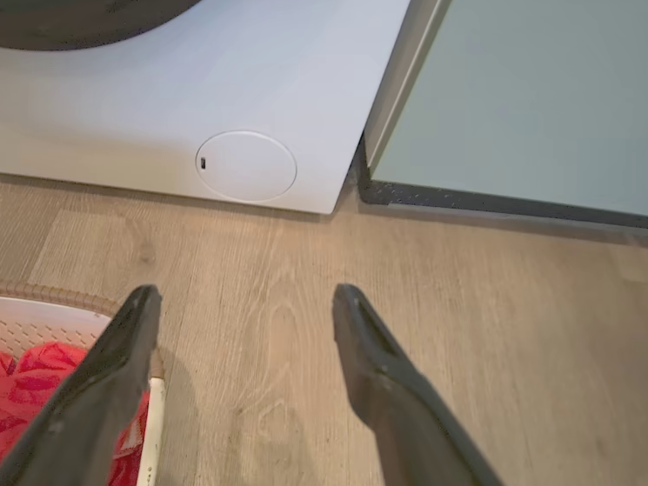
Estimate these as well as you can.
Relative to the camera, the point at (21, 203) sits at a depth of 47.4 cm.
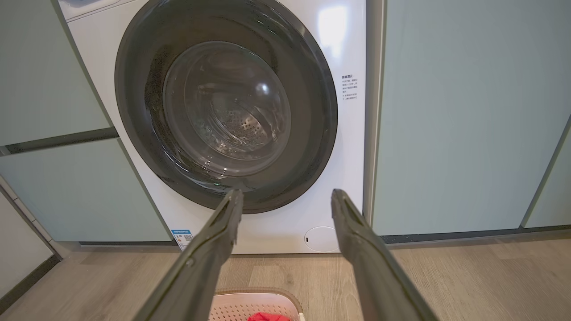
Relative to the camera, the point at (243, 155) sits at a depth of 56.4 cm.
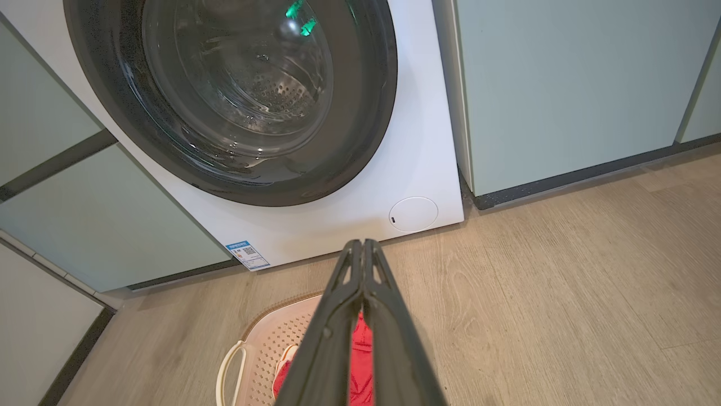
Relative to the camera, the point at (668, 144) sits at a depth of 54.9 cm.
